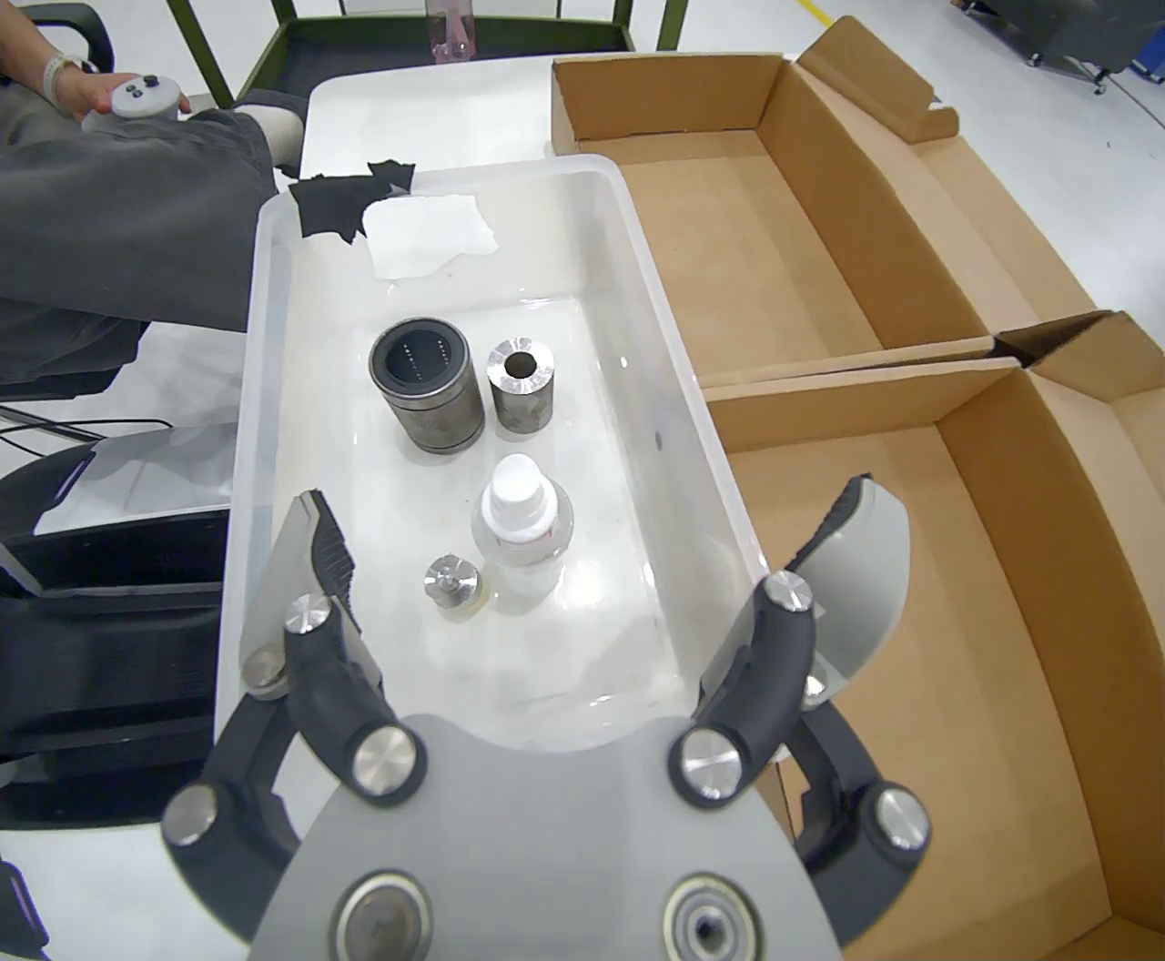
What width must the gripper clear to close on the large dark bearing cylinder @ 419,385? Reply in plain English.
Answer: To grasp the large dark bearing cylinder @ 419,385, the gripper must open about 1.9 in.
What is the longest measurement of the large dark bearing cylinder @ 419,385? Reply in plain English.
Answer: The longest side of the large dark bearing cylinder @ 419,385 is approximately 3.1 in.
